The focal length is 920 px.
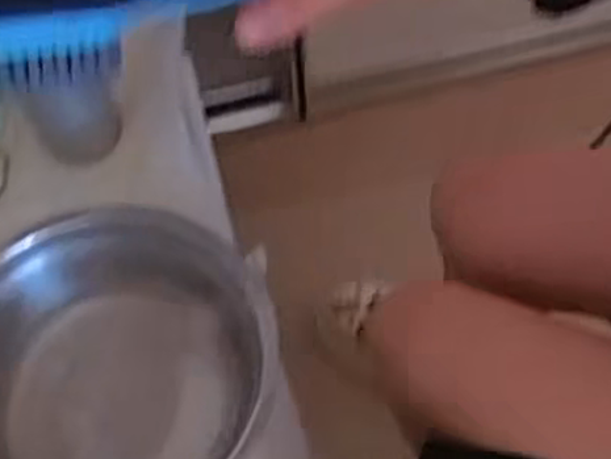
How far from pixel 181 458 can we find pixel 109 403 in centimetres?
6.4

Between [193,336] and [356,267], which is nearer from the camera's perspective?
[193,336]

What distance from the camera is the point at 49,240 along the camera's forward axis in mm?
622

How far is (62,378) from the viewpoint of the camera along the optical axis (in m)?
0.637

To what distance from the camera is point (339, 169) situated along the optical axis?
1.191 m

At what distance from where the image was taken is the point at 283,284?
1.239 meters

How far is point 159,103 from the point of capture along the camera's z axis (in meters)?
0.726

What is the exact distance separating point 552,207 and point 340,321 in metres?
0.543

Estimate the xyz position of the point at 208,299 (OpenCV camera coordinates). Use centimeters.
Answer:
(-6.8, 4.9, 64.5)

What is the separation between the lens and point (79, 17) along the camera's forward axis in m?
0.355

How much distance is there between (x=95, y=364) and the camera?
640 mm

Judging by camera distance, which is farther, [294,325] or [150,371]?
[294,325]

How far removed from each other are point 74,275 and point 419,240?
0.700m

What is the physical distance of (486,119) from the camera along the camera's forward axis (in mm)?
1190

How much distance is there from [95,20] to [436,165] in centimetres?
89.1

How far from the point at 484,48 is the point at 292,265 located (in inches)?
14.78

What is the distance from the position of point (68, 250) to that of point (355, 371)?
0.592 metres

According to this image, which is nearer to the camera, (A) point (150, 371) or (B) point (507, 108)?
(A) point (150, 371)

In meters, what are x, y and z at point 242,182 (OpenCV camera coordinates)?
(-0.080, -0.060, 1.169)

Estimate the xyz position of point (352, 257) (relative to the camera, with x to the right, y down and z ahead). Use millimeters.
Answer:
(65, 38, 1254)

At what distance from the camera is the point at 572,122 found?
1.210 m
